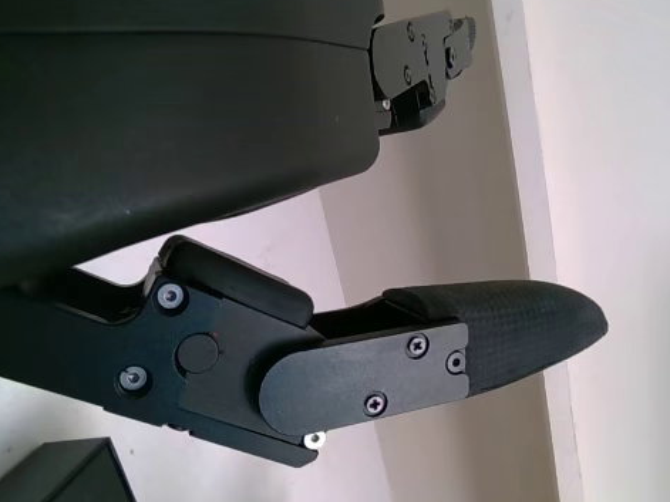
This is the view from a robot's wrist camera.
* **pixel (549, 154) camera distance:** 0.555 metres
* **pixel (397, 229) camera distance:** 0.545 metres
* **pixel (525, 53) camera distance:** 0.490 metres
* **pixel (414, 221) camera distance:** 0.541 metres
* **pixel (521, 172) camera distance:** 0.509 metres
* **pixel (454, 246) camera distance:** 0.544 metres
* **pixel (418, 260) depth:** 0.552 metres
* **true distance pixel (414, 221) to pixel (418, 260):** 0.041 metres
